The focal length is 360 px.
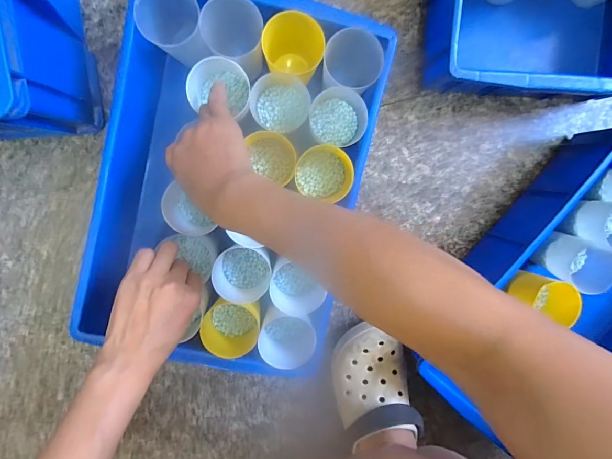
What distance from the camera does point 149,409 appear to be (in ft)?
1.712

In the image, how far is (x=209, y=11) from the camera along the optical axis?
1.169 feet

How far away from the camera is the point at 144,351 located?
32.6cm

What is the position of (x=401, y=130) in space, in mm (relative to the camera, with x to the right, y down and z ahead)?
(136, -142, 492)

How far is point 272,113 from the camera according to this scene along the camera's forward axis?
1.336 feet

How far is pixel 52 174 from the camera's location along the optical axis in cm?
46.9

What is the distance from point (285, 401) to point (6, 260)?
42.1 cm

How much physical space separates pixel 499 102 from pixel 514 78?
112 mm

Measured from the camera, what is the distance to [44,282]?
1.591 ft

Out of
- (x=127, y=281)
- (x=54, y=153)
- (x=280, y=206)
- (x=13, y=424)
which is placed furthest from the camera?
(x=13, y=424)

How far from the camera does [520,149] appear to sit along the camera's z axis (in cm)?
50.2

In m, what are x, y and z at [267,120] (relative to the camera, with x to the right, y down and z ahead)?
(-0.044, -0.128, 0.408)

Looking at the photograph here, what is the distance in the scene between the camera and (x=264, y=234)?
26.3cm

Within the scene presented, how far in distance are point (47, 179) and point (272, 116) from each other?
0.308 meters

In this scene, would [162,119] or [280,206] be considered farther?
[162,119]

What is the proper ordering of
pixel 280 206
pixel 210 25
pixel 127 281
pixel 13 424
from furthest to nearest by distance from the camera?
pixel 13 424
pixel 210 25
pixel 127 281
pixel 280 206

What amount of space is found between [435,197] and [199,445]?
0.493m

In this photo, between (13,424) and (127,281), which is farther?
(13,424)

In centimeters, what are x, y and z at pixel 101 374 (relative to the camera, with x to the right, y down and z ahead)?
(-17.0, 11.9, 30.9)

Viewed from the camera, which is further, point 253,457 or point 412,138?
point 253,457

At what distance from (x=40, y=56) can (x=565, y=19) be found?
66.1 cm

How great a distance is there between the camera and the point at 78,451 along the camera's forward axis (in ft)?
0.914

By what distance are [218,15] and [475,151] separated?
1.246 feet
